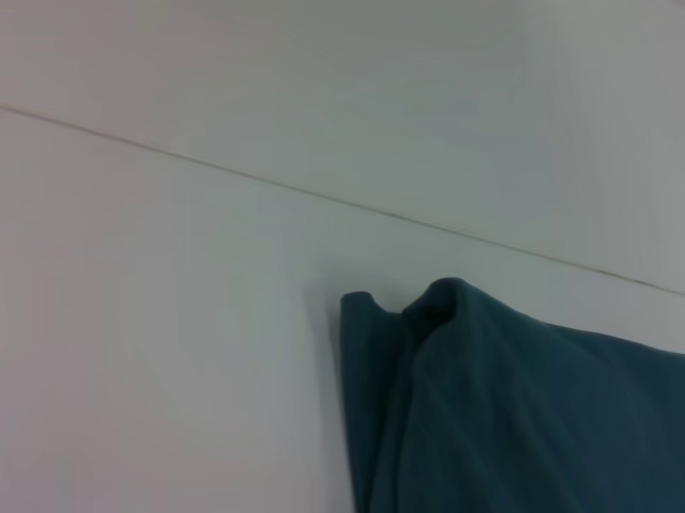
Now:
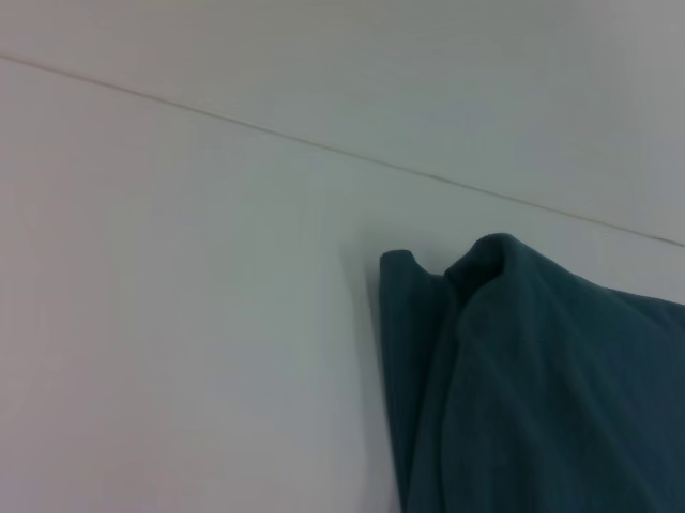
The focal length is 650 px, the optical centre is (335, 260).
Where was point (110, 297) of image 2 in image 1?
[80, 343]
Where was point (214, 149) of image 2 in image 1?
[182, 190]
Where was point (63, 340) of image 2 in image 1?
[34, 388]
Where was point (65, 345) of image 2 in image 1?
[36, 393]
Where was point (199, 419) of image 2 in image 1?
[166, 463]
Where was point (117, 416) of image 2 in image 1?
[86, 462]
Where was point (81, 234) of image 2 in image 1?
[51, 280]
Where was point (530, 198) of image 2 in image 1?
[483, 233]
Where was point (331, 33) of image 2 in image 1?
[296, 70]
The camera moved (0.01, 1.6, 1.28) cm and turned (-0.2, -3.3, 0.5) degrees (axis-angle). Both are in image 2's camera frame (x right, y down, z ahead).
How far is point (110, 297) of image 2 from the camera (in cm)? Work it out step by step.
In image 1: (80, 343)
Lens distortion: small
With the camera's turn undone = (80, 343) rotated by (0.2, 3.3, -0.5) degrees = (123, 341)
Disparity in y = 341 - 297 = 44 px
Pixels from centre = 341 - 260 = 81 px
Depth = (focal length × move down - pixels from centre × move ahead) / disparity = (650 × 1.6 - 81 × 1.28) / 44 = (1040 - 103.68) / 44 = 936.32 / 44 = 21.3 cm
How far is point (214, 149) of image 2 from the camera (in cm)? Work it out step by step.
In image 1: (182, 190)
Lens distortion: small
With the camera's turn undone = (182, 190) rotated by (0.2, 3.3, -0.5) degrees = (220, 190)
Disparity in y = 190 - 149 = 41 px
Pixels from centre = 190 - 260 = -70 px
Depth = (focal length × move down - pixels from centre × move ahead) / disparity = (650 × 1.6 - (-70) × 1.28) / 41 = (1040 - (-89.6)) / 41 = 1129.6 / 41 = 27.6 cm
